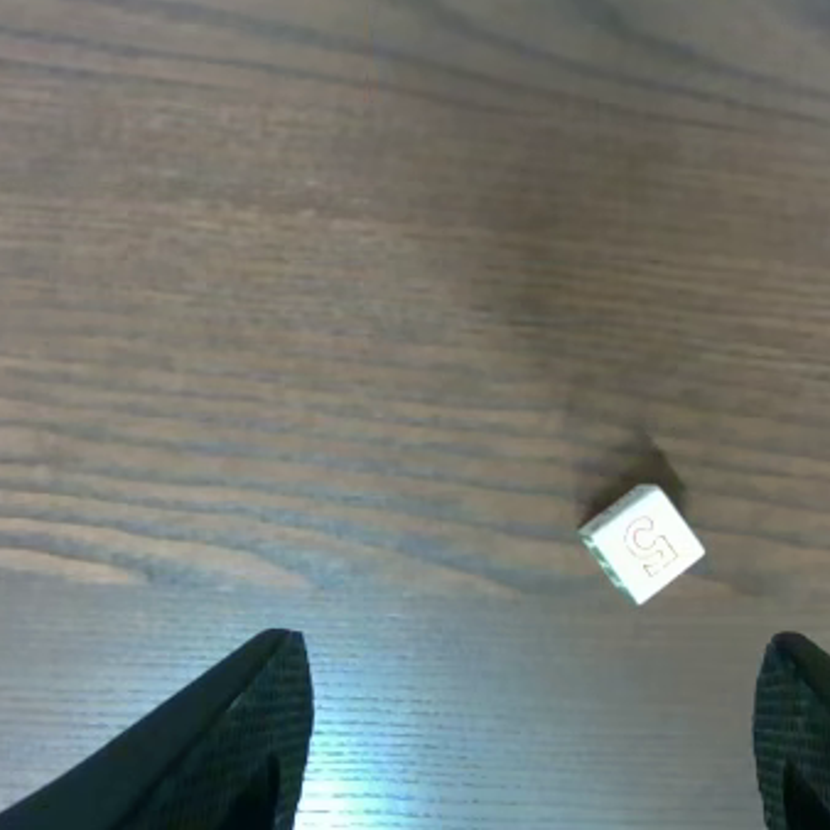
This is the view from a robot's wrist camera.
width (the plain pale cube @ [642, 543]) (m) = 0.033
